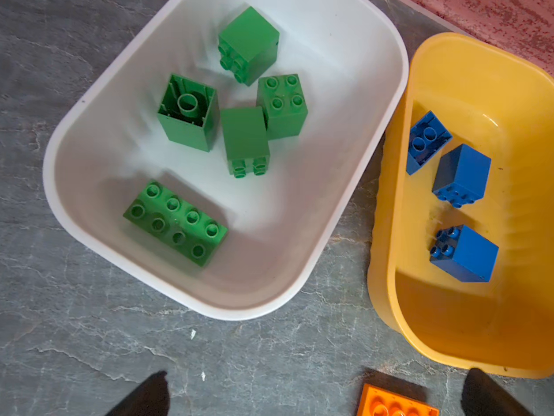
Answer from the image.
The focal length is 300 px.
If the photo were rotated 180 degrees, which side would the eight-stud green brick seen at (159, 211) end up on, left or right? Answer: right
If columns are counted from the image's right edge, is the square green brick seen at (282, 102)'s column number minus the blue brick seen at (465, 253)'s negative or positive? Answer: positive
If this photo were flipped top to bottom, which half would the blue brick seen at (465, 253) appear in, right or left? Answer: right
If this photo were turned upside down, would the square green brick seen at (282, 102) show up to the right or left of the eight-stud green brick seen at (159, 211)? Answer: left
